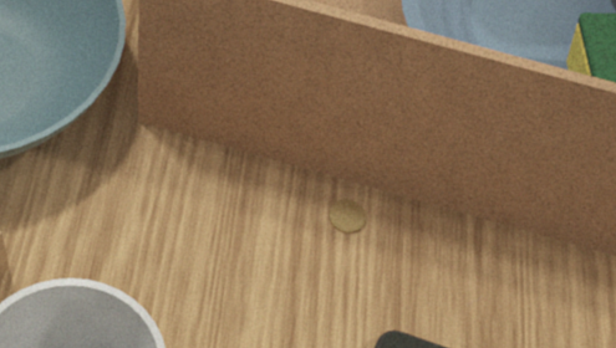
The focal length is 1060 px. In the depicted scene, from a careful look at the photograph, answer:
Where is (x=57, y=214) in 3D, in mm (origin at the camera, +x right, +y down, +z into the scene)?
(-126, 20, 531)

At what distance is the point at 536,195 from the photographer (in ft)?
1.76

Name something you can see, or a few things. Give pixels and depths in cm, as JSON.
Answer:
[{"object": "coin", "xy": [347, 216], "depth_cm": 55.2}]

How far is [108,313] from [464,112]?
18.8 centimetres

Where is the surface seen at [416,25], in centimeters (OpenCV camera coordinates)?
(6.0, -8.3, 60.0)

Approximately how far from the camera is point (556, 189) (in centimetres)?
53.0

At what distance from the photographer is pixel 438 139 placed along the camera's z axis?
20.48 inches

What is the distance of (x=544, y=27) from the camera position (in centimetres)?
63.6

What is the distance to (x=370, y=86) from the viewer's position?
0.50 meters

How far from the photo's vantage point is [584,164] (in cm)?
51.0

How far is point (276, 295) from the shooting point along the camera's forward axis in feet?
1.72

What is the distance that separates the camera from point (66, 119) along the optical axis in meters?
0.51
